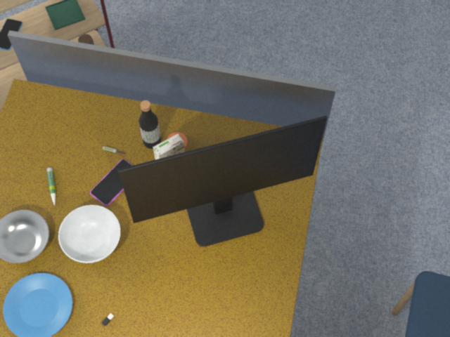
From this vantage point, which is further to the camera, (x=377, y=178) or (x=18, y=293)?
(x=377, y=178)

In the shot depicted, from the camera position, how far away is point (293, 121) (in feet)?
8.379

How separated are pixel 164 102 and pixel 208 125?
255 mm

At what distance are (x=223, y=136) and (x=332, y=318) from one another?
968 mm

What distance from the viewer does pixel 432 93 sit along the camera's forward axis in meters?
3.393

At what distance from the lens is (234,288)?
2.193 meters

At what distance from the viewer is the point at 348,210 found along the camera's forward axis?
3128mm

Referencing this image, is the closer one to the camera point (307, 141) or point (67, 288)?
point (307, 141)

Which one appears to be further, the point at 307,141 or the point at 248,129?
the point at 248,129

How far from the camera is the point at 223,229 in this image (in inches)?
89.25

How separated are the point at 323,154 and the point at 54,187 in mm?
1355

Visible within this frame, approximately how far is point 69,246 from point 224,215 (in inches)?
19.19

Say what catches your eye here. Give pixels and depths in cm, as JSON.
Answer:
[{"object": "bowl", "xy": [89, 234], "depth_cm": 226.5}, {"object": "phone", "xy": [110, 184], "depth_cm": 233.6}]

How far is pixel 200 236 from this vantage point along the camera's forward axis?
2256 millimetres

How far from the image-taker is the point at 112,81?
2566 mm

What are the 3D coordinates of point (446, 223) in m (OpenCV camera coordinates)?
(0.942, 0.235, 3.101)

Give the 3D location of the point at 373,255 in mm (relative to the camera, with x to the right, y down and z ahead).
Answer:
(620, 365, 3036)

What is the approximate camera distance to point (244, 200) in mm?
2311
